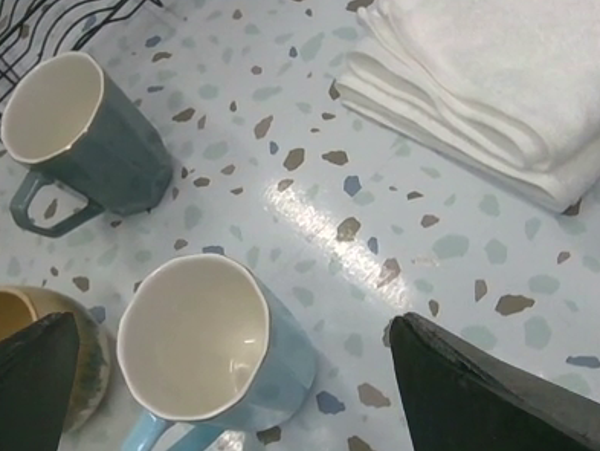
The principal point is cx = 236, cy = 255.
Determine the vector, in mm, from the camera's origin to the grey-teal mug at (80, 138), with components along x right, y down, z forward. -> (-96, -72, 369)
